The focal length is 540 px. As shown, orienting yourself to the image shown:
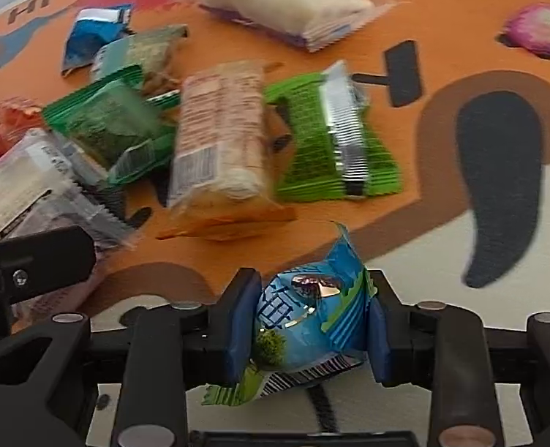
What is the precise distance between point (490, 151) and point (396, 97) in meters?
0.054

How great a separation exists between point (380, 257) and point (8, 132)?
0.705 ft

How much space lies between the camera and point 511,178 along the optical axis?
185 millimetres

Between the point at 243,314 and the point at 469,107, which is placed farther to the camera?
the point at 469,107

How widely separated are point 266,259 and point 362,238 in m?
0.035

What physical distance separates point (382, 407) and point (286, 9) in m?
0.199

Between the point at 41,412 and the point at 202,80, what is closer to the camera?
the point at 41,412

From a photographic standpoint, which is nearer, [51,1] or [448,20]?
[448,20]

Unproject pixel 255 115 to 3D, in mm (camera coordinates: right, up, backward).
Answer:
(-8, 42, -213)

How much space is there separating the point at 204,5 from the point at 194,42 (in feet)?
0.080

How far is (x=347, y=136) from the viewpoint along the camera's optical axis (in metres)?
0.191

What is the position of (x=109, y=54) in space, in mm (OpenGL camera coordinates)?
(-94, 92, -284)

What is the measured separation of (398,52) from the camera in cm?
25.2

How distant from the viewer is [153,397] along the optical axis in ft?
0.231

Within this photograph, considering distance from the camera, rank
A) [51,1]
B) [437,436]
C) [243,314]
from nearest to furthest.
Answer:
[437,436]
[243,314]
[51,1]

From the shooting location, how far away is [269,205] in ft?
0.627

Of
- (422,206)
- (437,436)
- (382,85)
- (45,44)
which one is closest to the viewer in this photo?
(437,436)

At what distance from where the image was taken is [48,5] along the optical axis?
1.495 feet

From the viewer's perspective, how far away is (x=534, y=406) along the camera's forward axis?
0.080m

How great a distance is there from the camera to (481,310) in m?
0.159

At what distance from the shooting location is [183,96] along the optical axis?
9.12 inches

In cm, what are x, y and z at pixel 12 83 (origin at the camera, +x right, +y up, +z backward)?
(-19.7, 9.8, -36.4)

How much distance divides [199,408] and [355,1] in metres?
0.197
